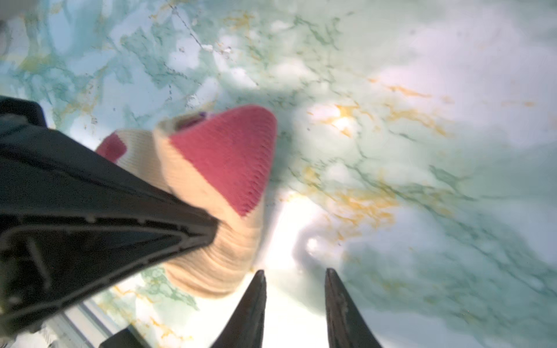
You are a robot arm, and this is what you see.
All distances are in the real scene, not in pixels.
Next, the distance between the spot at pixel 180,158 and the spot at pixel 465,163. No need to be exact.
12 centimeters

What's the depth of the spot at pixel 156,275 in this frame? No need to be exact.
16 centimeters

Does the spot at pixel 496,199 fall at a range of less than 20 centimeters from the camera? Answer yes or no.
yes

